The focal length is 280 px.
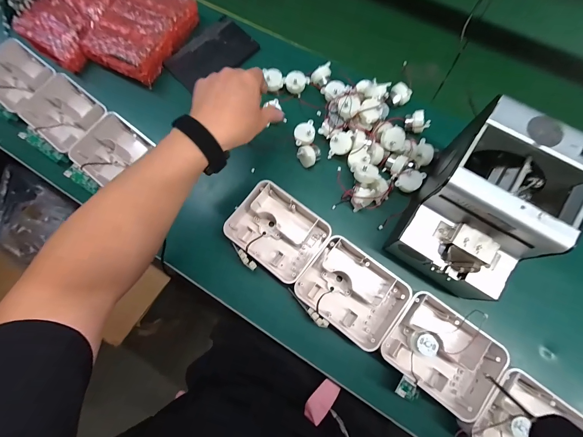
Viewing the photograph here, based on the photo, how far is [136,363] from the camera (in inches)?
33.83

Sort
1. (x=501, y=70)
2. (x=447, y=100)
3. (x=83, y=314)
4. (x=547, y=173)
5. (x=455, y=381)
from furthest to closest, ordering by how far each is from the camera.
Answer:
1. (x=501, y=70)
2. (x=447, y=100)
3. (x=455, y=381)
4. (x=547, y=173)
5. (x=83, y=314)

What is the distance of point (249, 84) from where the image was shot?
12.47 inches

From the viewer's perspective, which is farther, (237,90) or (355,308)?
(355,308)

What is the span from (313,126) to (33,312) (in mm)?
399

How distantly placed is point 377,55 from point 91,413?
1192 millimetres

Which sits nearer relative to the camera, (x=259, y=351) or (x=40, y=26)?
(x=259, y=351)

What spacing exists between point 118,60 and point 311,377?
1.982 ft

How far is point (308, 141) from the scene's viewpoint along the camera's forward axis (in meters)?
0.435

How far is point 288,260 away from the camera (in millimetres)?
412

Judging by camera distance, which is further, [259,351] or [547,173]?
[259,351]

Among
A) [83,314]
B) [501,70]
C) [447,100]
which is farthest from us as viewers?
[501,70]

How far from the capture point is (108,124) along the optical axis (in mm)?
456

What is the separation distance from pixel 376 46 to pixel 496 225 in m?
0.540

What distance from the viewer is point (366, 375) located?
0.403m

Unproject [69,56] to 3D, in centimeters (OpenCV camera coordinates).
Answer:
(-38.8, -28.3, 49.1)

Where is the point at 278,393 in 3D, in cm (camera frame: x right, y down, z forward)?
(-2.0, 26.2, 42.2)

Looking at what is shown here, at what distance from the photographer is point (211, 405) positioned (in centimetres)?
39.8

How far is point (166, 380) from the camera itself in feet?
2.944

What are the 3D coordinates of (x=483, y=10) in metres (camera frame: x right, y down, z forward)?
(0.360, -0.390, 0.527)

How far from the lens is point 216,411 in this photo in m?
0.398

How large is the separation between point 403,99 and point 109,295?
0.481m

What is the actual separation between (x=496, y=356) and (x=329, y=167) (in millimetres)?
328
